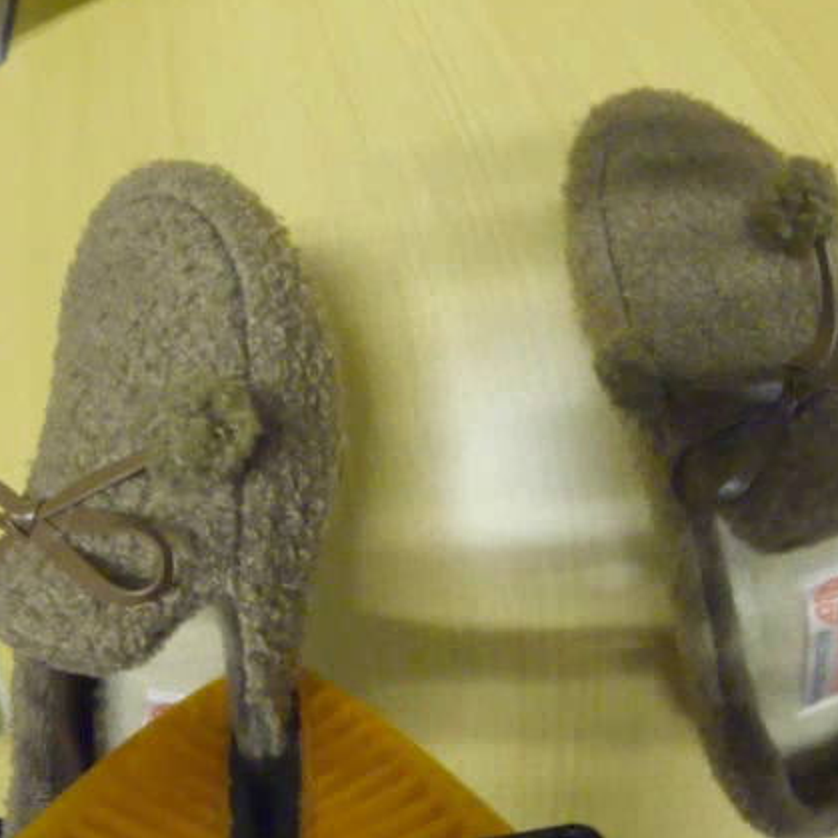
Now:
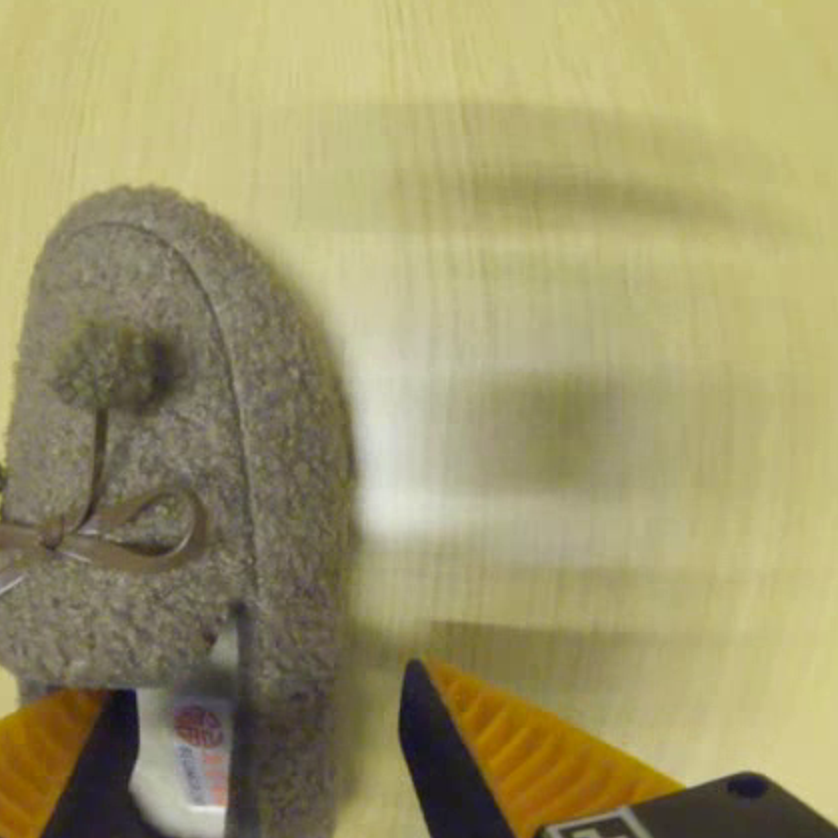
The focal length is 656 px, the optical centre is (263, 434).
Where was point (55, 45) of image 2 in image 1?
[355, 0]
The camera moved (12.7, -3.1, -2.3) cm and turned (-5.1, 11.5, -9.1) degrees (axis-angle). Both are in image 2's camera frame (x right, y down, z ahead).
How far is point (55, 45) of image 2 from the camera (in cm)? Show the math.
In image 1: (355, 0)
Lens distortion: too large to triangulate
Depth ≈ 23.7 cm
